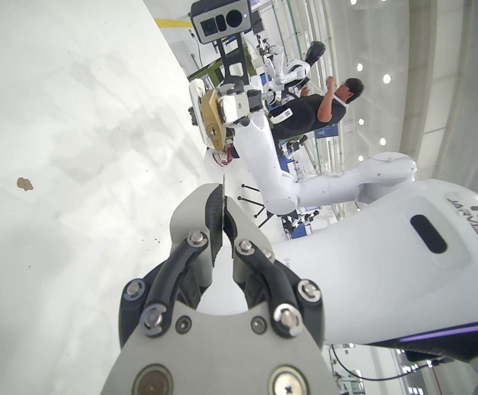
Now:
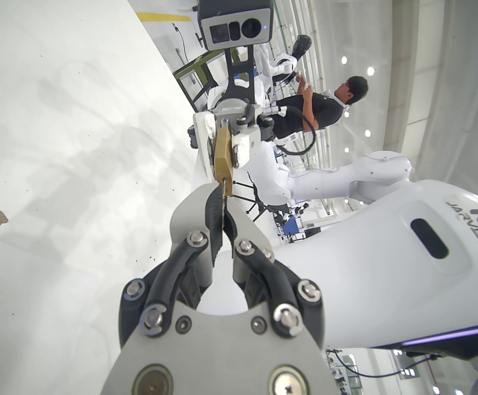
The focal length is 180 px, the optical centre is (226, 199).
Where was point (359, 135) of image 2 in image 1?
[374, 144]
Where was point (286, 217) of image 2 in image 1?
[295, 224]
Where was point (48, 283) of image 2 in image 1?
[62, 245]
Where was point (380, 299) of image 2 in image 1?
[378, 293]
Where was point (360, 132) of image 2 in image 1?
[375, 140]
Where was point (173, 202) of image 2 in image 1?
[179, 192]
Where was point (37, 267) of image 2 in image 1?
[53, 229]
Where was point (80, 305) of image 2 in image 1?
[88, 269]
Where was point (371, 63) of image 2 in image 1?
[387, 70]
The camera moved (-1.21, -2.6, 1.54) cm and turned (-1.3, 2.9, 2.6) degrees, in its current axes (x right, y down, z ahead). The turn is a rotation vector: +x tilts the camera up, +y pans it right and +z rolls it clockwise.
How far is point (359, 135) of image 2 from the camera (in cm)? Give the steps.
In image 1: (374, 144)
Lens distortion: too large to triangulate
Depth ≈ 492.1 cm
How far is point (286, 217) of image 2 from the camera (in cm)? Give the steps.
In image 1: (295, 224)
Lens distortion: small
Corrected for the turn = (295, 224) rotated by (1.3, -2.9, -2.6) degrees = (286, 217)
Disparity in x = 286 − 286 = 0 px, too small to triangulate
Depth ≈ 489.0 cm
